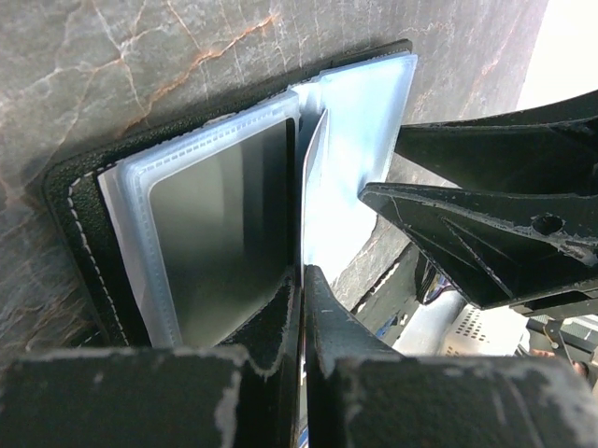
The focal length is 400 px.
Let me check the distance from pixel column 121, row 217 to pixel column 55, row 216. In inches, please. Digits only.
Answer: 0.5
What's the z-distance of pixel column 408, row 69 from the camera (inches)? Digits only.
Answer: 7.3
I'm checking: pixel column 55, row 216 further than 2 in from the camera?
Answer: yep
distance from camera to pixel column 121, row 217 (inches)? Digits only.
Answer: 3.4
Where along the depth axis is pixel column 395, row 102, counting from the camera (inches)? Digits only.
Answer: 7.4
